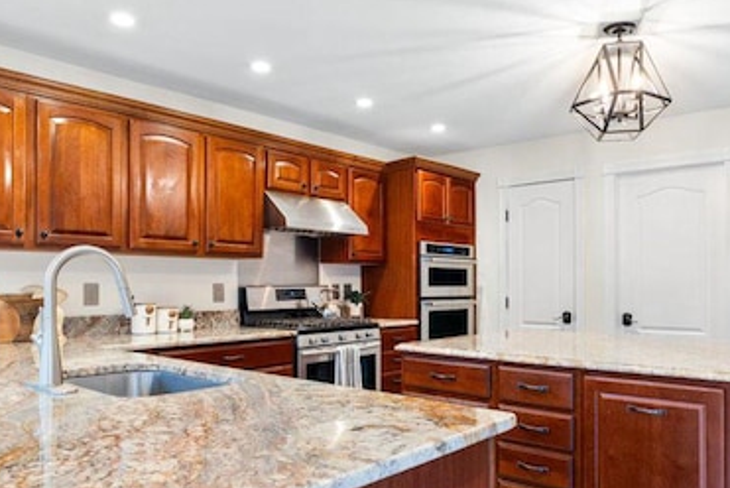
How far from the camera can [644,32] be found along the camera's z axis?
2.75m

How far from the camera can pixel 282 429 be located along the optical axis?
1.13 meters

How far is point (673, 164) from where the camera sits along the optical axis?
13.2 ft

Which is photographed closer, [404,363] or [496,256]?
[404,363]

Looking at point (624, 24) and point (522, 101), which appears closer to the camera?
point (624, 24)

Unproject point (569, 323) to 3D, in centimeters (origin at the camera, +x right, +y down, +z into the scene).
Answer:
(164, 64, 452)

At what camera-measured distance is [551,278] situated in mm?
4644

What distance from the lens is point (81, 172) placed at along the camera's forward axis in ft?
10.5

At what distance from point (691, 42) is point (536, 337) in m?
1.66

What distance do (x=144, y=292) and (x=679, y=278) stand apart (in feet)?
11.7

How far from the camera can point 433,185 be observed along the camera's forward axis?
15.8 ft

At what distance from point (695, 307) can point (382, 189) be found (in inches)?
99.4

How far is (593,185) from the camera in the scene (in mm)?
4449

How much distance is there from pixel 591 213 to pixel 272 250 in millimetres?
2449

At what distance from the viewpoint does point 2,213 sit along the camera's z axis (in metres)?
2.92

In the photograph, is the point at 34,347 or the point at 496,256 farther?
the point at 496,256

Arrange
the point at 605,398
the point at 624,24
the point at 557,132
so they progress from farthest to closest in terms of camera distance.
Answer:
the point at 557,132, the point at 624,24, the point at 605,398

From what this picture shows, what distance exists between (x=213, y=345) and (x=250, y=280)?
1.05 metres

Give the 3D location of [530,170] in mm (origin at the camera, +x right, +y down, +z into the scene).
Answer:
(1396, -613, 4850)

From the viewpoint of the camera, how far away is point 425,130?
4704mm

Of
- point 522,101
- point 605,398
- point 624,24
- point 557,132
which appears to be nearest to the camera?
point 605,398

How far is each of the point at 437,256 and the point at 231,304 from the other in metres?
1.67

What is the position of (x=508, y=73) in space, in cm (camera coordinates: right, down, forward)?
(84, -97, 337)
